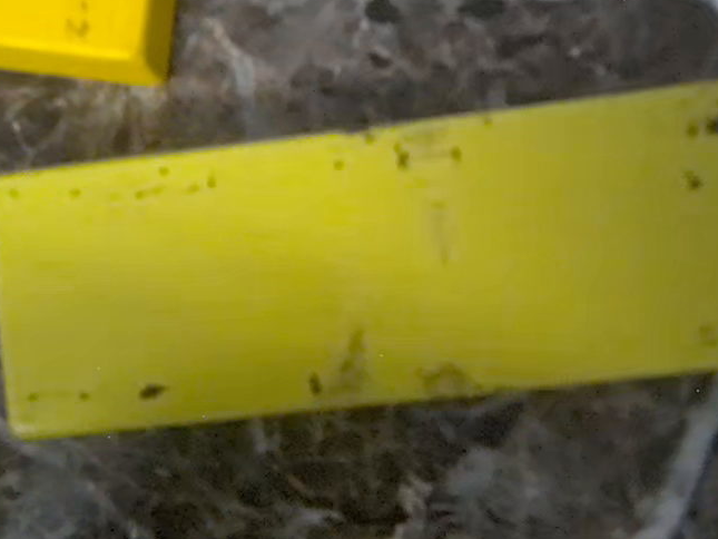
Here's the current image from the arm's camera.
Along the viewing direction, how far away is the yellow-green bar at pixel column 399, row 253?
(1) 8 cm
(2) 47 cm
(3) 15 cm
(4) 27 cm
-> (1)
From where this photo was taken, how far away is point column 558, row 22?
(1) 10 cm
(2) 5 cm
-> (1)
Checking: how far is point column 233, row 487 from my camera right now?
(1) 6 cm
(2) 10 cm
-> (2)
